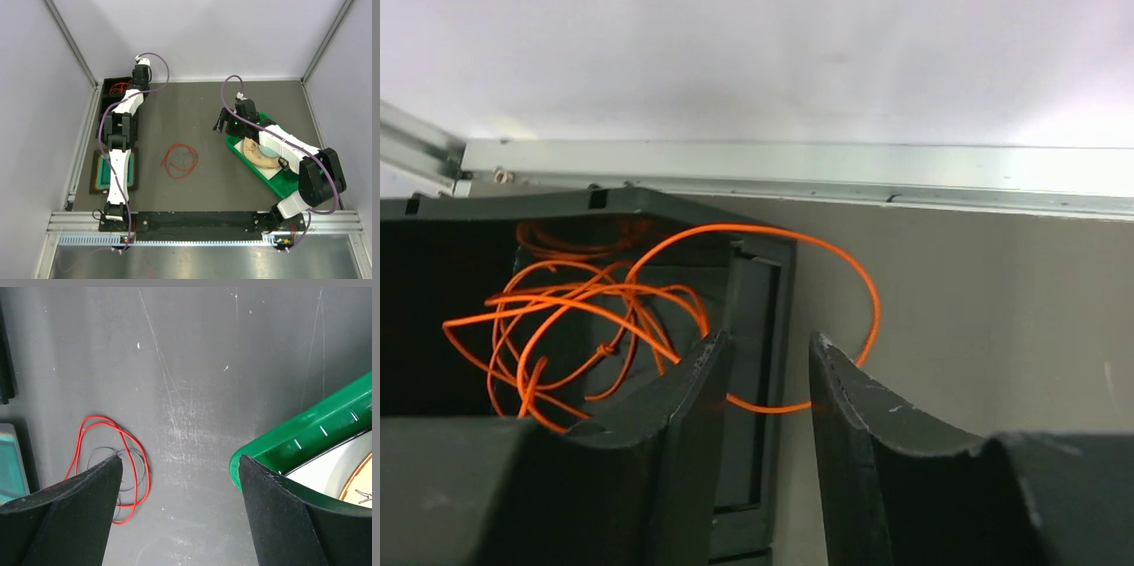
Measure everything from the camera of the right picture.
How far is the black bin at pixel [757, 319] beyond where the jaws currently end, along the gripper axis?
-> 2.1 centimeters.
